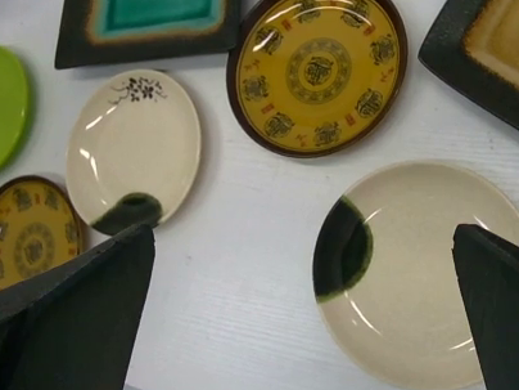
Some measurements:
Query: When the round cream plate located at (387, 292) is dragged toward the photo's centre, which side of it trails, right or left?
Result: right
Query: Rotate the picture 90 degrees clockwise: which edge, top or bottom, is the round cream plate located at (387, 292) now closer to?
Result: bottom
